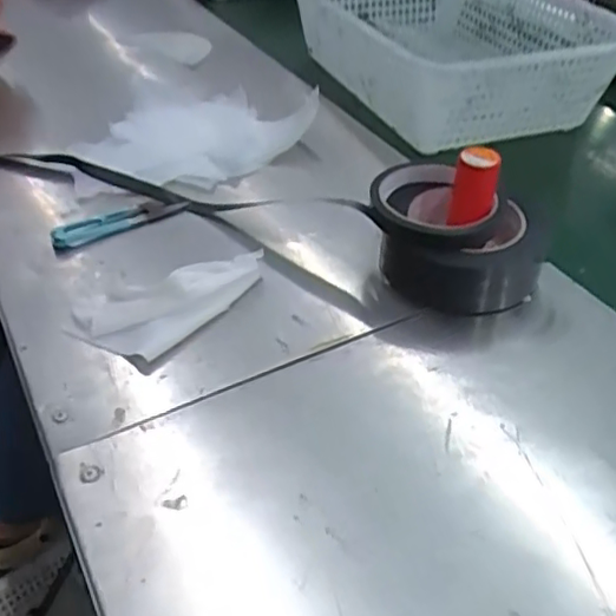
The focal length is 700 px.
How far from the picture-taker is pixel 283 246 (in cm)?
57.8

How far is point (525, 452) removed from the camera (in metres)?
0.431

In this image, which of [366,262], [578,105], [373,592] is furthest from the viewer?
[578,105]

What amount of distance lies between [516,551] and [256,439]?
159 mm

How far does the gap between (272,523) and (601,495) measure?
18.9cm

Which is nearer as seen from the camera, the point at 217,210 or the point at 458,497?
the point at 458,497

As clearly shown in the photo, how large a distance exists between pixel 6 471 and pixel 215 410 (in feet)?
3.686

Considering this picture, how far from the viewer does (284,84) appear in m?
0.974

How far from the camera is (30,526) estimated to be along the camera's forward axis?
1.180 meters

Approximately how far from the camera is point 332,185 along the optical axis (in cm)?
73.2

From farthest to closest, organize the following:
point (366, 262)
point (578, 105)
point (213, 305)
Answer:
point (578, 105) → point (366, 262) → point (213, 305)

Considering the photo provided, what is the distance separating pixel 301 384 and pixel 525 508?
15.7 centimetres

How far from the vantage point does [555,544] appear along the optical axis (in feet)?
1.242

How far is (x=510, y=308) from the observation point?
526 mm

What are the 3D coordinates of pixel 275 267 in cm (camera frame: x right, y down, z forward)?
(-2.6, -3.3, 56.4)

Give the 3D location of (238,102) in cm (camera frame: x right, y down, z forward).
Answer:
(-7.7, -22.9, 77.3)

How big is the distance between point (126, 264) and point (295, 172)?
228 millimetres

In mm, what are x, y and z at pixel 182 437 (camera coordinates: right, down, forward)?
(-78, 80, 432)

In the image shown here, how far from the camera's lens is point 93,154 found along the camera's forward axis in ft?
2.312

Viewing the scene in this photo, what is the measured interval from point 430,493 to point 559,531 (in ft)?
0.233

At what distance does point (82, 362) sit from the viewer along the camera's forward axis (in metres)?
0.478

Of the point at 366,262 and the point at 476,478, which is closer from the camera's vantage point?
the point at 476,478
